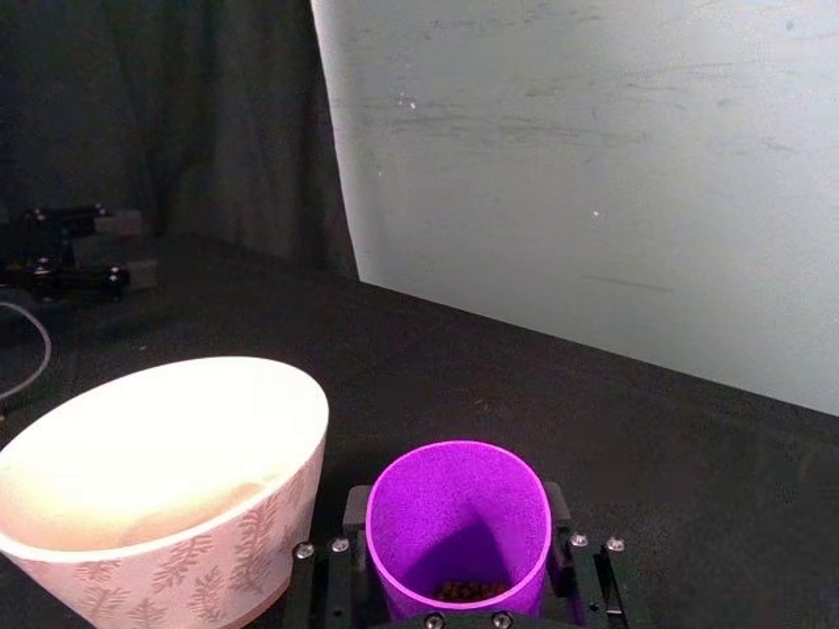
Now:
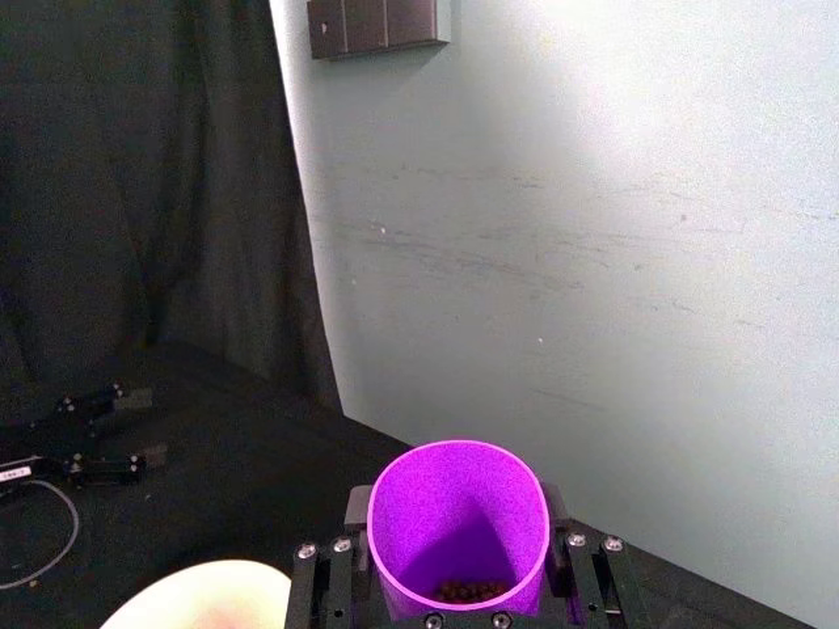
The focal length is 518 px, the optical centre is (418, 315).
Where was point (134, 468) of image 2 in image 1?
[114, 278]
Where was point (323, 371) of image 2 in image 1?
[347, 272]
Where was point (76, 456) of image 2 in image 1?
[42, 259]
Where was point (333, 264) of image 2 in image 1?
[357, 156]
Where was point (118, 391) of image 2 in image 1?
[101, 209]
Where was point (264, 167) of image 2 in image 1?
[278, 36]
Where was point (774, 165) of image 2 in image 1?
out of view
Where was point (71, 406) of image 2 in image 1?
[41, 216]
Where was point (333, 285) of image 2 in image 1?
[357, 181]
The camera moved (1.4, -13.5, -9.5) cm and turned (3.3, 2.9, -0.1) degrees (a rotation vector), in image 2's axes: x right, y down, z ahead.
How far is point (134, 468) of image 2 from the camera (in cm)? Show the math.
Match in image 1: (114, 278)
Lens distortion: small
With the camera's turn undone = (114, 278) rotated by (-3.3, -2.9, 0.1) degrees = (79, 307)
Shift in y = 307 - 468 = -161 px
Pixels from centre = 307 - 315 = -8 px
Depth = (focal length * move down - pixels from centre * move ahead) / shift = (518 * (-13.5) - (-8) * (-9.5)) / (-161) = (-6993 - 76) / (-161) = -7069 / (-161) = 43.9 cm
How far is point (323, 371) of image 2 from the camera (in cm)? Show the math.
Match in image 1: (347, 272)
Lens distortion: small
With the camera's turn undone = (347, 272) rotated by (-3.3, -2.9, 0.1) degrees = (320, 302)
Shift in y = 302 - 371 = -69 px
Pixels from centre = 302 - 315 = -13 px
Depth = (focal length * move down - pixels from centre * move ahead) / shift = (518 * (-13.5) - (-13) * (-9.5)) / (-69) = (-6993 - 123.5) / (-69) = -7116.5 / (-69) = 103.1 cm
